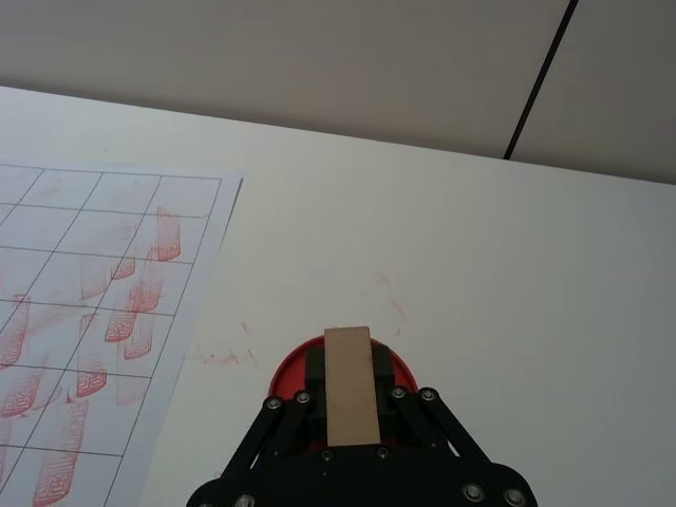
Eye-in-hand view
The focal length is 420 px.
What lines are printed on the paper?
The paper has a grid of thin dark lines.
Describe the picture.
A black gripper holds a tan block over a round red object on a white table, beside a gridded sheet covered in smeared red stamp marks.
Say the depth of the stamp at pixel x=351, y=406. Use centimetres.
14.0 centimetres
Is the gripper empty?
No, it is holding a tan rectangular block.
How far does the camera sit from the spot at x=206, y=60? Use centimetres.
30.0 centimetres
How far away does the spot at x=245, y=378 sit from the point where this was shot? Use centimetres.
20.2 centimetres
please estimate depth for the spot at x=612, y=82
Use centimetres.
27.5 centimetres
